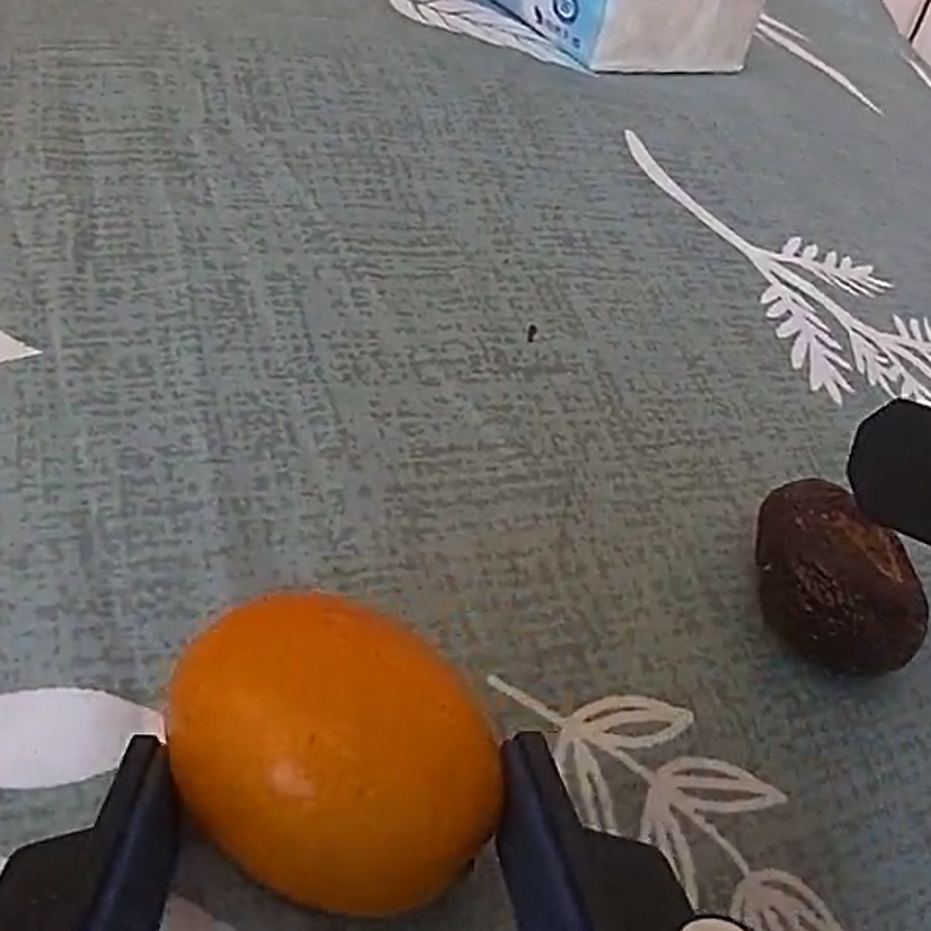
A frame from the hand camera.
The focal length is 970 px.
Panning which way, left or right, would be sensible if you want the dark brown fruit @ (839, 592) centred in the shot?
Right
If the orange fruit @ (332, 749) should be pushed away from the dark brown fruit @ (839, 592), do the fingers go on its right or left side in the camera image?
Right
